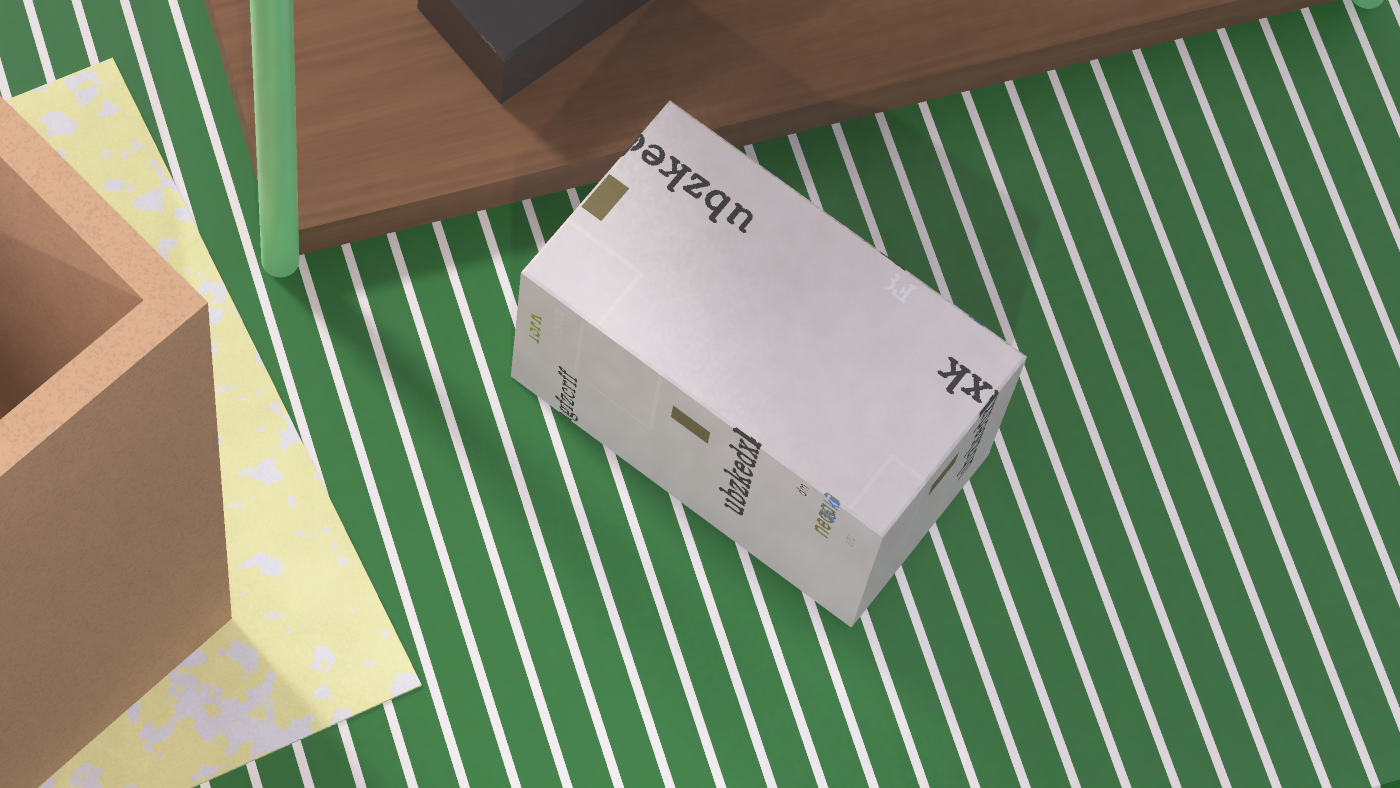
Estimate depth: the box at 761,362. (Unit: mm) It's roughly 1110 mm from the lens.
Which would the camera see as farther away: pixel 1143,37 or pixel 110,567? The farther one is pixel 1143,37.
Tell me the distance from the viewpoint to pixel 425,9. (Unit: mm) Approximately 1198 mm.
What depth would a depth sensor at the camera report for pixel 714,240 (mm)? 1122 mm, roughly.
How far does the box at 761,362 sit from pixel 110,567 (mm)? About 186 mm apart.
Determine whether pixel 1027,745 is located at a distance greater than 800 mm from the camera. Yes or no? Yes
